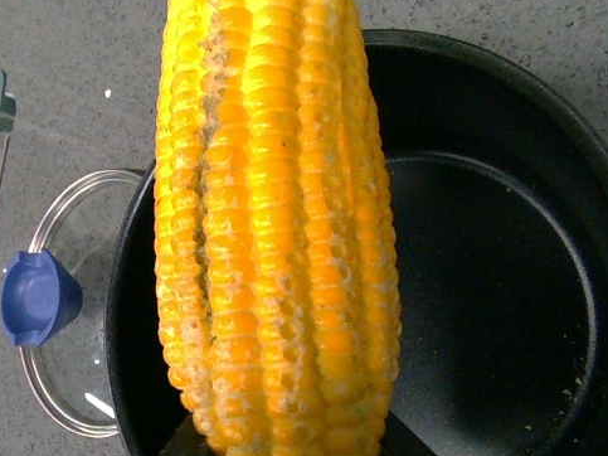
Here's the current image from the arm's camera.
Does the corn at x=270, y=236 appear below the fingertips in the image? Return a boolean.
False
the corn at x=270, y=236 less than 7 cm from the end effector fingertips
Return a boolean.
True
